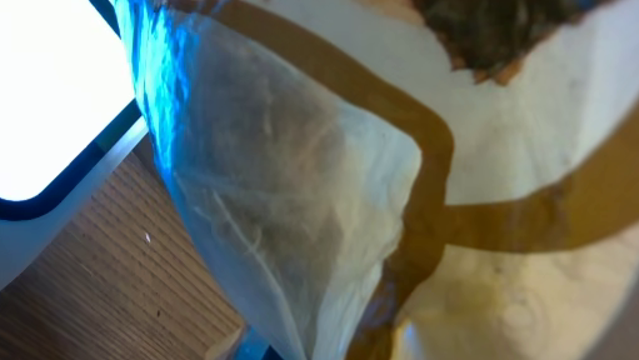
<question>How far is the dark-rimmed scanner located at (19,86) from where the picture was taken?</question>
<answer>Roughly 12.9 cm</answer>
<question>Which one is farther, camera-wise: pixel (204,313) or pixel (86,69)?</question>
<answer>Pixel (204,313)</answer>
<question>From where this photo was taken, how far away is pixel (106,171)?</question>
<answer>Roughly 15.0 cm</answer>
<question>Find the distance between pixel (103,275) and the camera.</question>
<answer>Roughly 21.5 cm</answer>
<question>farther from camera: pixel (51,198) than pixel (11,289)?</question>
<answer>No</answer>
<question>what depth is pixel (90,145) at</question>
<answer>Roughly 14.6 cm</answer>
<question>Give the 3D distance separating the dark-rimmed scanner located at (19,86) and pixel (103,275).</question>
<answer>Roughly 11.9 cm</answer>
